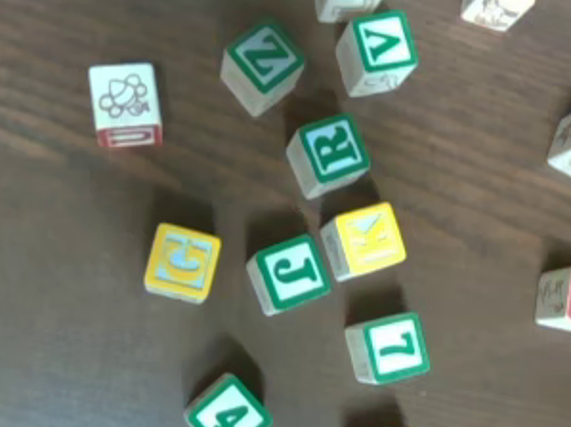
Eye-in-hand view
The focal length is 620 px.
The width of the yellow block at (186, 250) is 3 centimetres.
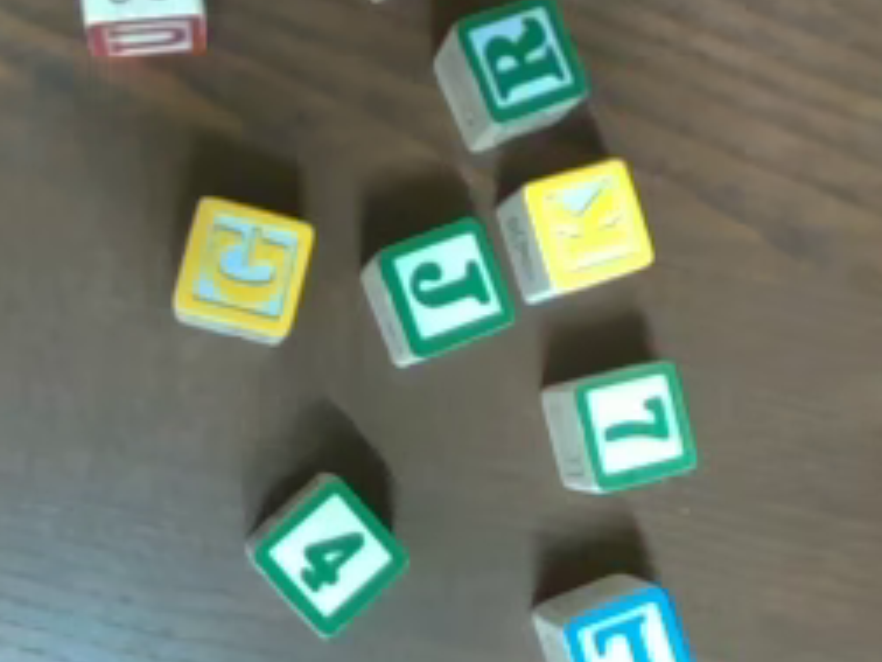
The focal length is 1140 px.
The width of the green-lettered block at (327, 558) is 3 centimetres.
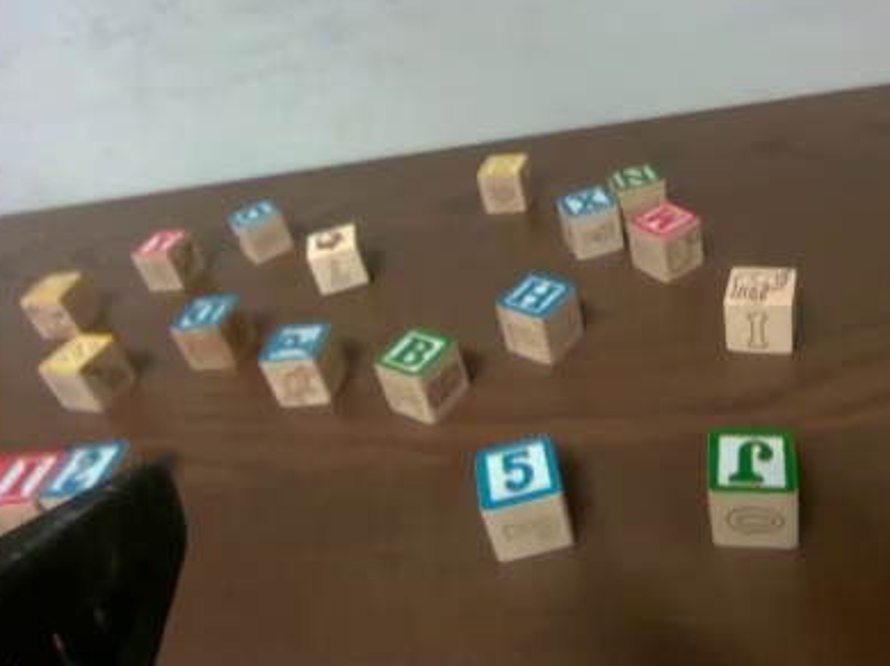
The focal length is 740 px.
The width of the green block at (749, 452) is 3 centimetres.
